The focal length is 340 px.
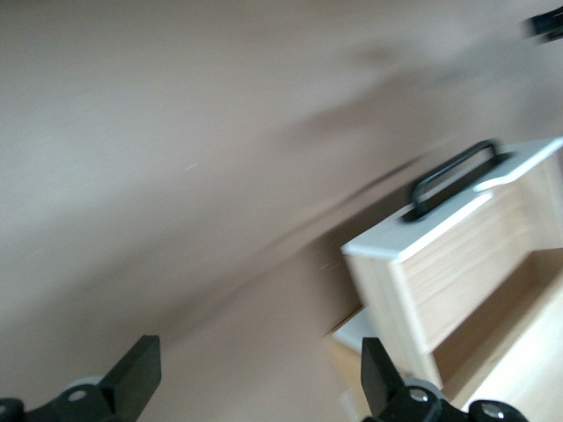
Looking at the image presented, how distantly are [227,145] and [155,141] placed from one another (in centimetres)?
8.1

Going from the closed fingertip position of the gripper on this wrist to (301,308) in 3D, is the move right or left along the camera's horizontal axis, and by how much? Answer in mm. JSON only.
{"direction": "right", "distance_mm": 33}

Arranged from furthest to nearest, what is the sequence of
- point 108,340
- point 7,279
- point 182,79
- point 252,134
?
1. point 252,134
2. point 182,79
3. point 108,340
4. point 7,279

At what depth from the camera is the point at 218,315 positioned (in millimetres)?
406

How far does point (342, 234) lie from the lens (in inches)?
19.32

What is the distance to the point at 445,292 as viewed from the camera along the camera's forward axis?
1.447 ft

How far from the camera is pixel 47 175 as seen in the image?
0.316 meters

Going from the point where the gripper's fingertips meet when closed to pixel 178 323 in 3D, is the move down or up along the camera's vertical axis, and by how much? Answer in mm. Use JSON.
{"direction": "down", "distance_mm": 60}

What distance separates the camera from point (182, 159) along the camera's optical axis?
37.7cm

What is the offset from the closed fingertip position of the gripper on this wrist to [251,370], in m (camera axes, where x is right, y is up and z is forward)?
(-0.032, -0.135, 0.267)

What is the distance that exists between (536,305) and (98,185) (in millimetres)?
503

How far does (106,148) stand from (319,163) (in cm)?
25.9

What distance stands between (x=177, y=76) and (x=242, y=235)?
19.3 cm

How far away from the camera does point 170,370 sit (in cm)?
38.1

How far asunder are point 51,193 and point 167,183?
0.351 ft

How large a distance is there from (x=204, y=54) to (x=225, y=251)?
0.745ft

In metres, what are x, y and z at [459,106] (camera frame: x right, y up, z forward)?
(0.314, 0.193, 0.605)

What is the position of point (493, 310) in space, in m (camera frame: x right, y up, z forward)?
(0.265, -0.122, 0.429)

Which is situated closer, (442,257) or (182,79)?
(182,79)

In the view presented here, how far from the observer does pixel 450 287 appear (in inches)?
17.53

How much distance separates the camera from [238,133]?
40.7cm

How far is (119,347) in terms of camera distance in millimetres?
355

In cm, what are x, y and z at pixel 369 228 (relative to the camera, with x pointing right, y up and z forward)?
(12.8, -2.0, 51.5)

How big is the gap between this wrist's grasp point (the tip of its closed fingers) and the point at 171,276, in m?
0.242

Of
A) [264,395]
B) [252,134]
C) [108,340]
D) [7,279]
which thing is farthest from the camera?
[264,395]

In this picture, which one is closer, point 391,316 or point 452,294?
point 391,316
